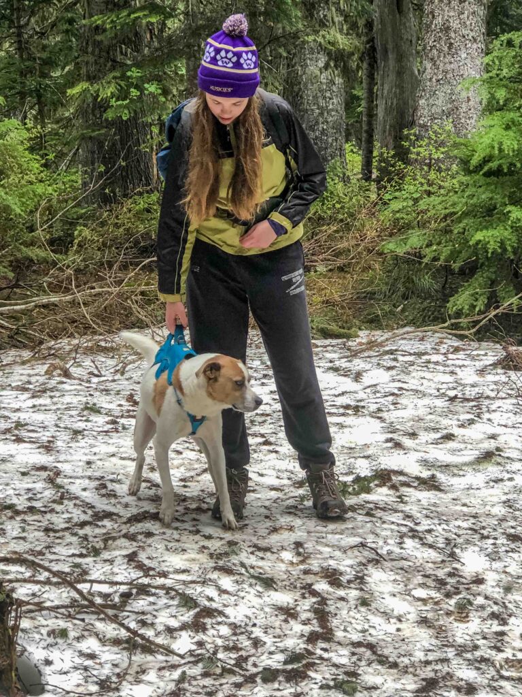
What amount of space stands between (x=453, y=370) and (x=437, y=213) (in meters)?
2.22

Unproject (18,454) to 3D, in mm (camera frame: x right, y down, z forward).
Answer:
(-1556, 677, 4902)

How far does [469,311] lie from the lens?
26.8ft

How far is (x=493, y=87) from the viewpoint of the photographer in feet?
26.1

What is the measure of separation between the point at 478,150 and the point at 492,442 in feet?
11.9

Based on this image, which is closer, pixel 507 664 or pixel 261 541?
pixel 507 664

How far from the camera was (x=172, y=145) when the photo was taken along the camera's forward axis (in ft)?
12.1

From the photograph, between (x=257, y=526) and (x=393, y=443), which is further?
(x=393, y=443)

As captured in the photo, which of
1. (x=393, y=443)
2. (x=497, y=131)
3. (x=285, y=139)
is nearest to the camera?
(x=285, y=139)

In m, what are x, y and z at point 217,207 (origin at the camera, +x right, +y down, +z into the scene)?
(-0.21, -0.68, 3.71)

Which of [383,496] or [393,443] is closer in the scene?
[383,496]

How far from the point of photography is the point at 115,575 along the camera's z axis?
10.8ft

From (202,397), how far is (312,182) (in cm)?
120

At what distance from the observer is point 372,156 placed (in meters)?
15.8

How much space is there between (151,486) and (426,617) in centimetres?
194

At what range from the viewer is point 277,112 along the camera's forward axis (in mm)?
3656

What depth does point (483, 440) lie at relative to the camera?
5461 mm

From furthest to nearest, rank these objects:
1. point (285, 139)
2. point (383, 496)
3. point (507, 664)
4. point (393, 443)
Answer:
point (393, 443), point (383, 496), point (285, 139), point (507, 664)

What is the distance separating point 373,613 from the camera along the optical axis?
3209 mm

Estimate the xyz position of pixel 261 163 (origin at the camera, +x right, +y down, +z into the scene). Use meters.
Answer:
(0.00, -0.87, 3.61)

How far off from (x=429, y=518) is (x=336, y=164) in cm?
862

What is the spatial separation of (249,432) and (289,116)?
2702 millimetres

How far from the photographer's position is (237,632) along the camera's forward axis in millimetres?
2965
